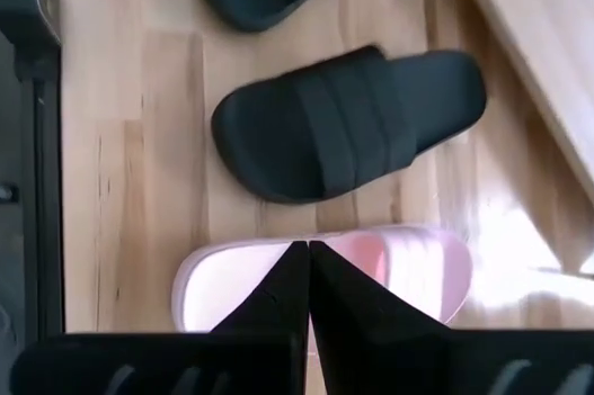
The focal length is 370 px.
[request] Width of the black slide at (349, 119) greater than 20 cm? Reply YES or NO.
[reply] NO
